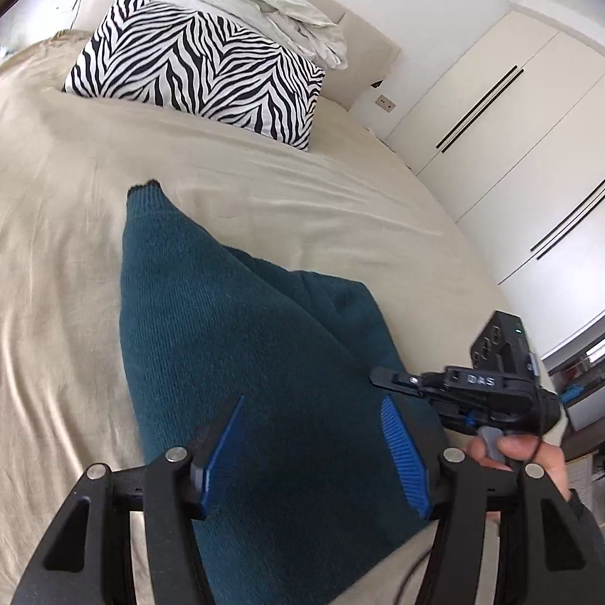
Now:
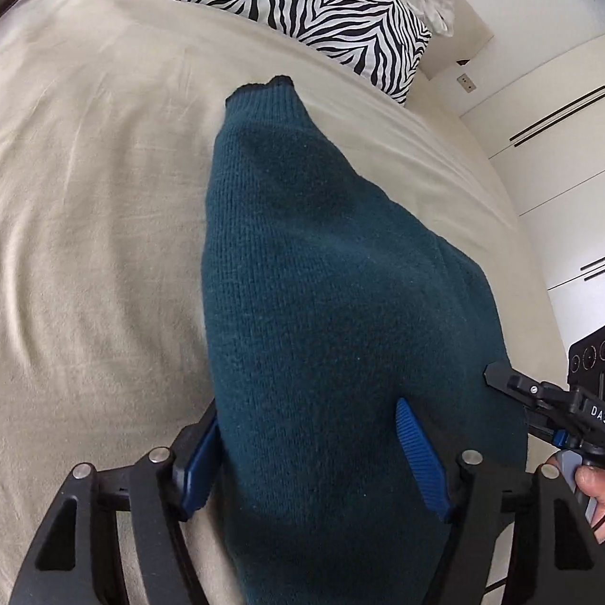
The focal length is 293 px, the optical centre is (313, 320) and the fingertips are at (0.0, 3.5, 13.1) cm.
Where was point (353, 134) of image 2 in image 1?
[235, 202]
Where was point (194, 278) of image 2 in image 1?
[114, 343]
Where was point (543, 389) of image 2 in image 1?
[422, 378]
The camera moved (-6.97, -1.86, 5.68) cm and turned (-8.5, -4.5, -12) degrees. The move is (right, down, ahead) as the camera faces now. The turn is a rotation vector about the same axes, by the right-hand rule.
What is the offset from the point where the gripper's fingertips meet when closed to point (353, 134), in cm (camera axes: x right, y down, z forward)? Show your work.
In image 1: (235, 202)
Lens distortion: too large to triangulate
Depth ≈ 24.4 cm
Right of the camera ≈ 3.9 cm
Down from the camera ≈ -18.3 cm
Offset = (right, down, depth) - fingertips = (3.9, -18.3, 24.4) - (0.0, 3.5, 13.1) = (3.9, -21.8, 11.3) cm
If I closed now, would that point be between the fingertips? no
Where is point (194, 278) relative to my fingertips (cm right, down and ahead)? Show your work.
In image 1: (114, 343)
Lens distortion: too large to triangulate
Depth ≈ 11.5 cm
Right of the camera ≈ -5.0 cm
Down from the camera ≈ -1.8 cm
Offset = (right, down, depth) - fingertips = (-5.0, -1.8, 11.5) - (0.0, 3.5, 13.1) = (-5.0, -5.3, -1.6) cm
If I closed now, would that point be between the fingertips? no
